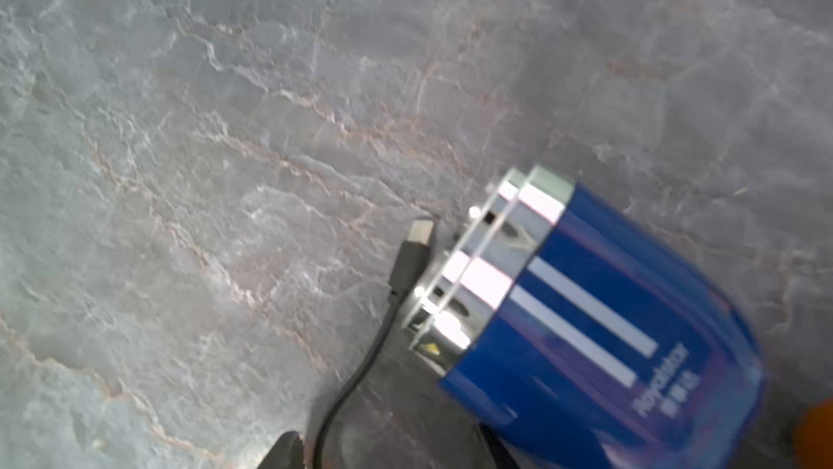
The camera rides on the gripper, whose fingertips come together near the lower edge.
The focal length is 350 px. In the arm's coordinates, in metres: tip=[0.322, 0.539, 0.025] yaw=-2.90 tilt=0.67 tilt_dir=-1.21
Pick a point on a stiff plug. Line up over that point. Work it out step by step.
Stiff plug: pixel (418, 237)
Going straight down, the gripper lands at: (387, 455)
Gap right in the image ≈ 0.010 m
Gap up in the image ≈ 0.059 m
Image right, in the arm's axes = (cos(yaw), sin(yaw)) = (cos(-2.90), sin(-2.90)) = (-0.971, -0.239)
Image up, in the arm's axes = (-sin(yaw), cos(yaw)) = (0.239, -0.971)
Move = gap right × image right + gap up × image up = 0.010 × (-0.971, -0.239) + 0.059 × (0.239, -0.971) = (0.004, -0.060) m
Goal = tip + move = (0.322, 0.539) + (0.004, -0.060) = (0.326, 0.479) m
Distance to move = √(0.004² + (-0.060)²) = 0.060 m
Lined up already (within 0.02 m)? 0.060 ≥ 0.02, so no
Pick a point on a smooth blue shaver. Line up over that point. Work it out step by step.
Smooth blue shaver: pixel (593, 349)
Going straight down, the gripper lands at: (387, 455)
Gap right in the image ≈ 0.043 m
Gap up in the image ≈ 0.029 m
Image right, in the arm's axes = (cos(yaw), sin(yaw)) = (cos(-2.90), sin(-2.90)) = (-0.971, -0.239)
Image up, in the arm's axes = (-sin(yaw), cos(yaw)) = (0.239, -0.971)
Move = gap right × image right + gap up × image up = 0.043 × (-0.971, -0.239) + 0.029 × (0.239, -0.971) = (-0.035, -0.038) m
Goal = tip + move = (0.322, 0.539) + (-0.035, -0.038) = (0.287, 0.501) m
Distance to move = √((-0.035)² + (-0.038)²) = 0.052 m
Lined up already (within 0.02 m)? 0.052 ≥ 0.02, so no
